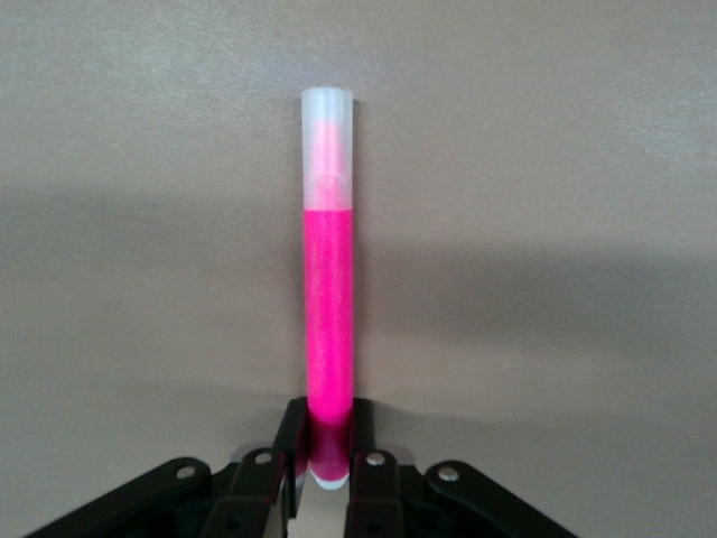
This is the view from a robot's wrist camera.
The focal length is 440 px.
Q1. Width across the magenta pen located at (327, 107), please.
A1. 0.014 m

